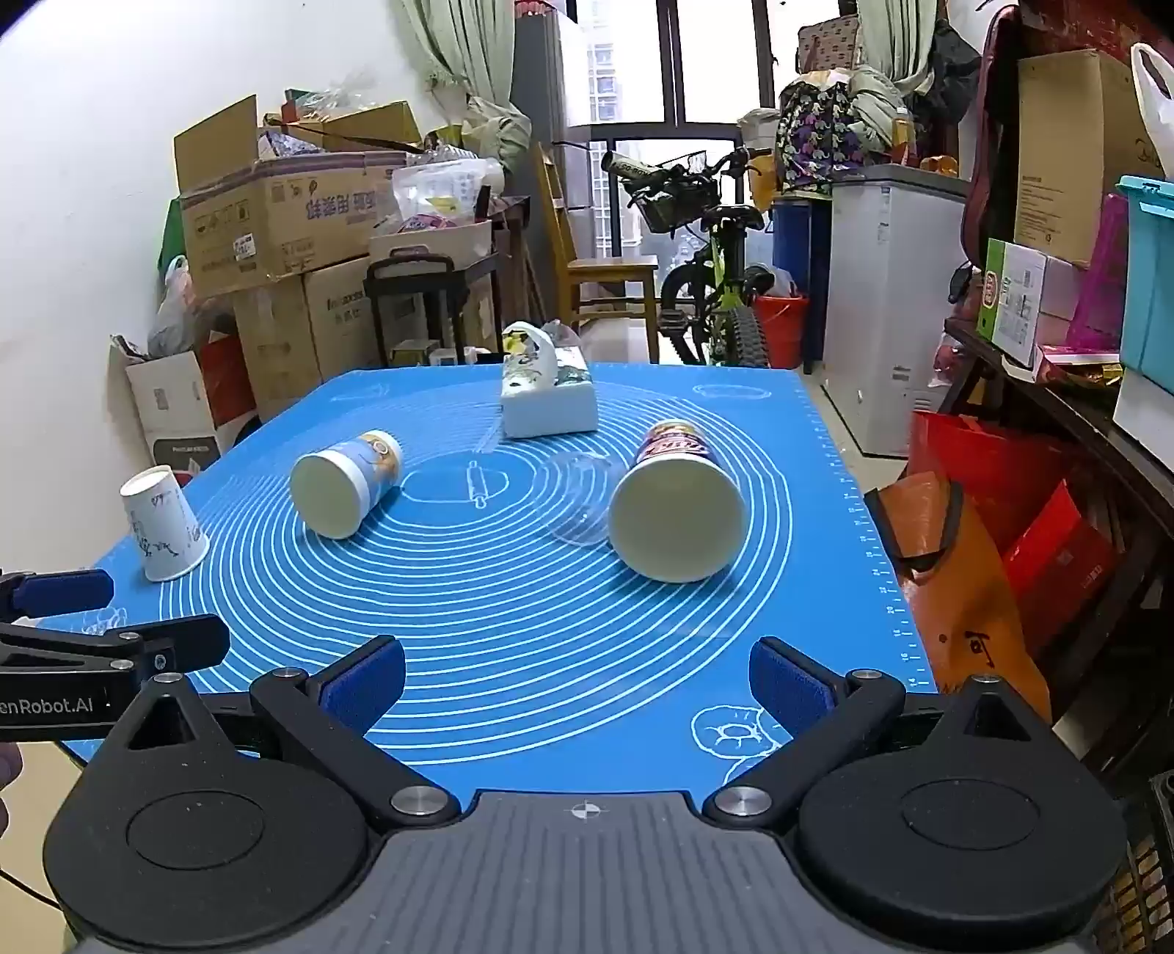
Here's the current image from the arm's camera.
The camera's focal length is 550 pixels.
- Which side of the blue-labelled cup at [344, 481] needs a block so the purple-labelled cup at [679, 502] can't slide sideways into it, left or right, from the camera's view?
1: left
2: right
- 2
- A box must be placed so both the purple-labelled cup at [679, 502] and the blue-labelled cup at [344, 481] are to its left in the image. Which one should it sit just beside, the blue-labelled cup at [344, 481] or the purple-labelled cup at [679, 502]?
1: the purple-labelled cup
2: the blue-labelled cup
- 1
